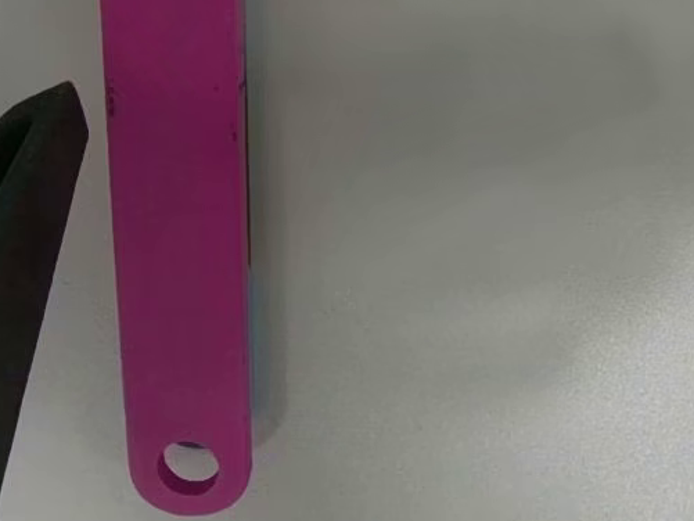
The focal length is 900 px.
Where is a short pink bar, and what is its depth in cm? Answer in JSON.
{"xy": [173, 83], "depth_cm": 12.8}
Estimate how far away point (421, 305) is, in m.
0.150
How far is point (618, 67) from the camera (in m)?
0.140
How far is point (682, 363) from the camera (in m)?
0.151
